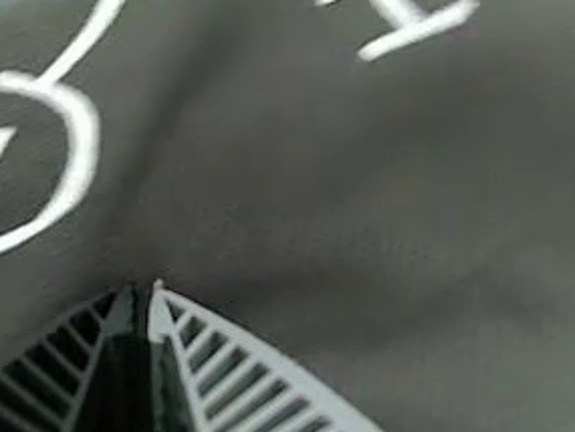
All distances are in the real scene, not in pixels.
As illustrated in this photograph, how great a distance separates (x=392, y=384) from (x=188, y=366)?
0.064 metres

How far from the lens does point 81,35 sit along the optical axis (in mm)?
162

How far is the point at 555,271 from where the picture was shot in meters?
0.179

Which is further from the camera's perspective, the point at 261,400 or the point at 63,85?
the point at 63,85

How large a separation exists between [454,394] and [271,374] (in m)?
0.068

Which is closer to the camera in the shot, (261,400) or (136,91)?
(261,400)

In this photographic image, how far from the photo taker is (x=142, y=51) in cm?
16.3

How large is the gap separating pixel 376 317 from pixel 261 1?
0.063 metres

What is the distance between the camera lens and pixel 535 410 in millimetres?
173

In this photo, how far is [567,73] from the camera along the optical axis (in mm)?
182

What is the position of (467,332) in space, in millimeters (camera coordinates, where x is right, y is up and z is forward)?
(32, -21, 172)

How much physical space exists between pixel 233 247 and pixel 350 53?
0.043 meters

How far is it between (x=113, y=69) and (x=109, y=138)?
1.3 centimetres

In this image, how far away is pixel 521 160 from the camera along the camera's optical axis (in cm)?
17.9

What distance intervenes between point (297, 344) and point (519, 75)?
0.067 meters

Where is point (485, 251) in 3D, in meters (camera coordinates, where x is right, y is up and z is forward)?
(0.036, -0.006, 0.175)

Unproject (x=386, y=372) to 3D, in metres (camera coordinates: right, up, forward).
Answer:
(0.017, -0.027, 0.167)

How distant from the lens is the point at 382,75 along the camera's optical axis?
173 mm

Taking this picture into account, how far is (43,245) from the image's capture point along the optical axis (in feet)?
0.496

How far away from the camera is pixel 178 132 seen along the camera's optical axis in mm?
162
